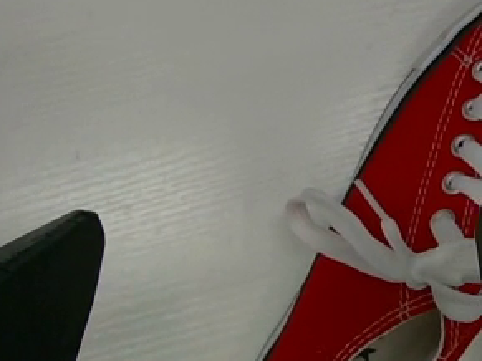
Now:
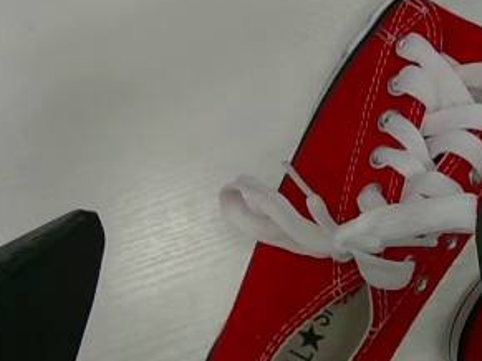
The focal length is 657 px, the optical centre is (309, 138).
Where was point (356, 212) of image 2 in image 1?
[432, 241]
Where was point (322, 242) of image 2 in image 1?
[397, 268]
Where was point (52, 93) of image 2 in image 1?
[113, 83]
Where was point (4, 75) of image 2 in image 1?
[66, 61]
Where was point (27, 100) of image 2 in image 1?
[88, 88]
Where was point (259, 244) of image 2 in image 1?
[319, 255]
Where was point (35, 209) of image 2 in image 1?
[91, 199]
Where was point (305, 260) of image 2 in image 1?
[373, 281]
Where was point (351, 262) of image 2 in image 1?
[425, 290]
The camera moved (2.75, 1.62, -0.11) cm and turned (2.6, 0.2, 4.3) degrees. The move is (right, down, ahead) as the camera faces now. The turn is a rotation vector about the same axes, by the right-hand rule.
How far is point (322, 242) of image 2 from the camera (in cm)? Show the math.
Same point in image 1: (397, 268)
Lens distortion: small
With the camera's turn undone = (397, 268) rotated by (-2.6, -0.2, -4.3) degrees = (406, 292)
Parallax in x = 406 − 322 = 84 px
Pixels from centre = 406 − 309 = 97 px
Depth = (focal length × move right − pixels from centre × move ahead) ÷ parallax = (657 × 2.75 − 97 × (-0.11)) ÷ 84 = (1806.75 − (-10.67)) ÷ 84 = 1817.42 ÷ 84 = 21.6 cm
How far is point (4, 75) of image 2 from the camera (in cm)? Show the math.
Same point in image 1: (66, 61)
Lens distortion: small
With the camera's turn undone = (66, 61) rotated by (-2.6, -0.2, -4.3) degrees = (60, 109)
Parallax in x = 60 − 4 = 56 px
Pixels from centre = 60 − 309 = -249 px
Depth = (focal length × move right − pixels from centre × move ahead) ÷ parallax = (657 × 2.75 − (-249) × (-0.11)) ÷ 56 = (1806.75 − 27.39) ÷ 56 = 1779.36 ÷ 56 = 31.8 cm
